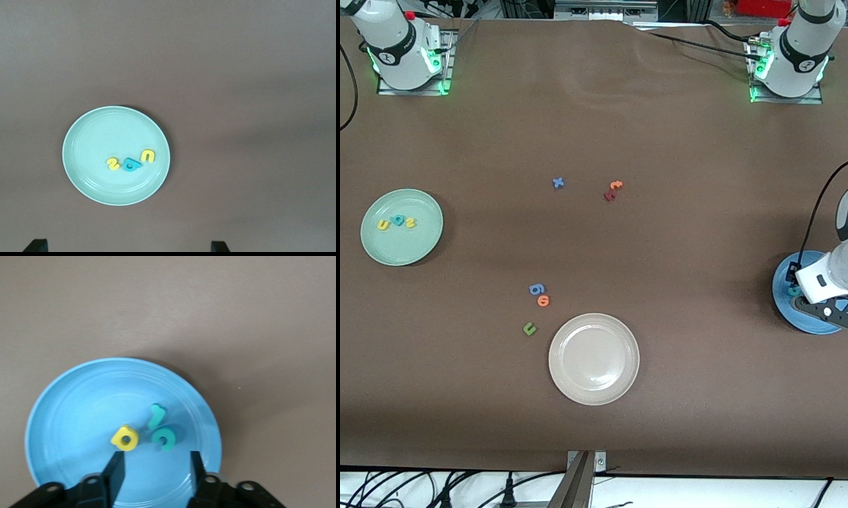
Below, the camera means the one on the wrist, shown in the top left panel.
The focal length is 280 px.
Input: Which direction and how far sideways to align the fingertips with the green plate at x=91, y=167?
Output: left by 10.0 cm
Input: Tell me whether the jaws would still fall short of the green plate at x=91, y=167 once pushed 90 cm along their axis.
Output: no
